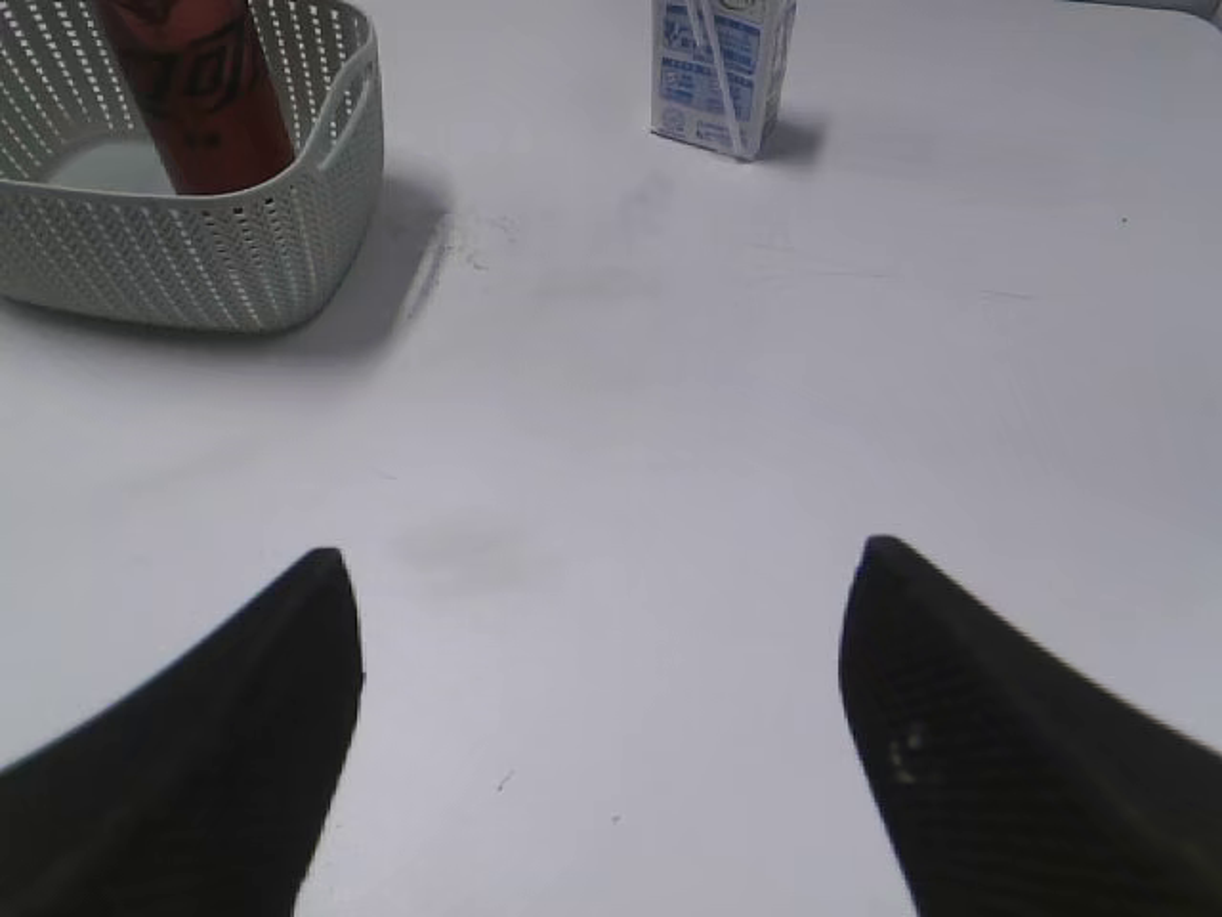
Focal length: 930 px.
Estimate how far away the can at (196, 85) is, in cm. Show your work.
Actual size ≈ 5.1 cm
Edges: (137, 105), (266, 63)
Apparent size = √((266 − 137)² + (105 − 63)²) = 136 px
Depth = focal length × actual size / apparent size = 930 × 5.1 / 136 = 34.9 cm
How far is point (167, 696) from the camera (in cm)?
8.3
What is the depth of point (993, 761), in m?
0.084
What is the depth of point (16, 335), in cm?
42.4
